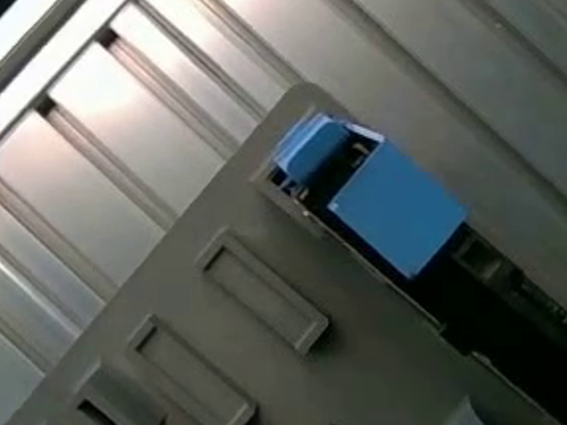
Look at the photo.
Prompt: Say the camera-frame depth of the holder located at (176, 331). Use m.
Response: Around 0.333 m.

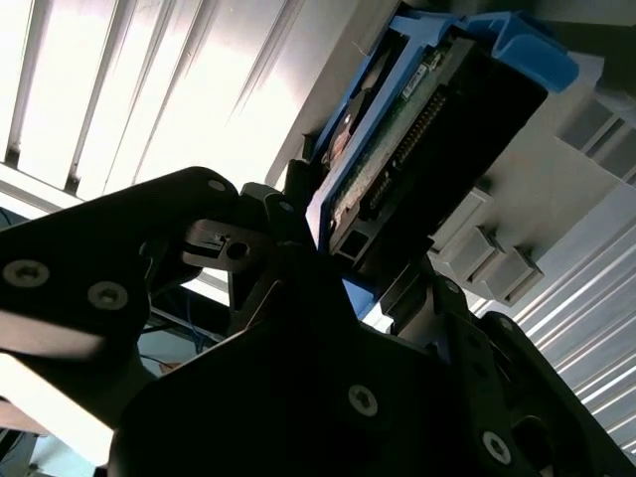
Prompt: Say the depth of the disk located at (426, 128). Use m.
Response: Around 0.098 m.

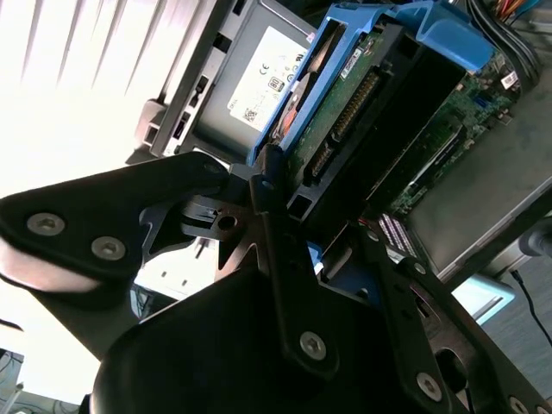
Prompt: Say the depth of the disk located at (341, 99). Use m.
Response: Around 0.119 m.

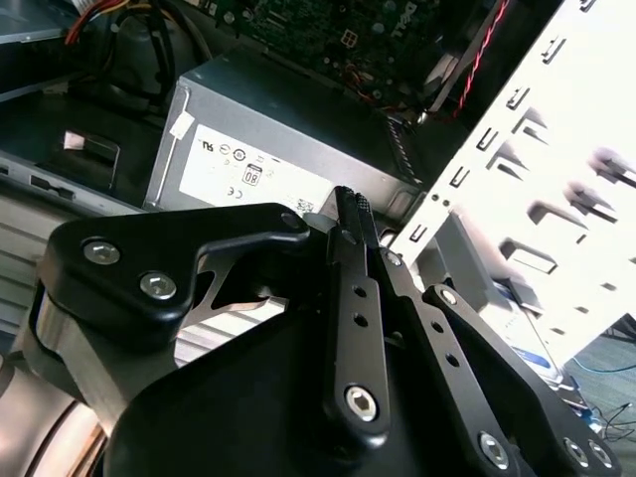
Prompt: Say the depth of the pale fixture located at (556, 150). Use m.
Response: Around 0.358 m.

